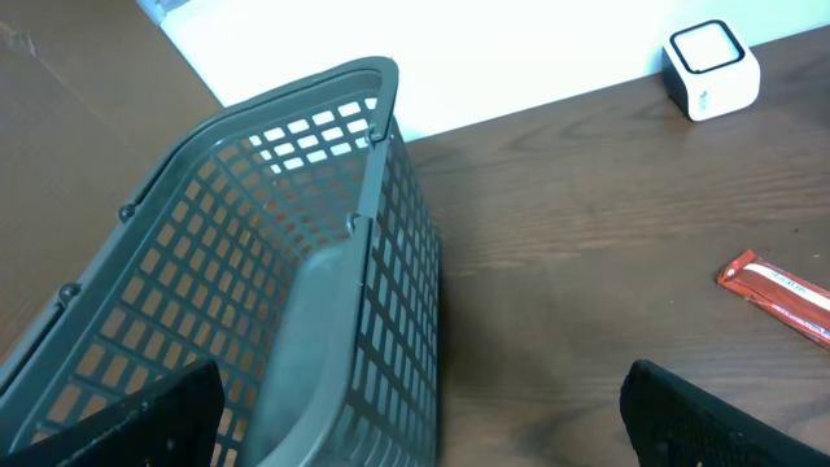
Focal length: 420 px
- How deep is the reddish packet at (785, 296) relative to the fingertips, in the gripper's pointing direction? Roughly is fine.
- 25 cm from the fingertips.
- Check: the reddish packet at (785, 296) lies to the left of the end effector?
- No.
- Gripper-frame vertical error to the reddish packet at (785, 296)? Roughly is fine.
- It's 15 cm down.
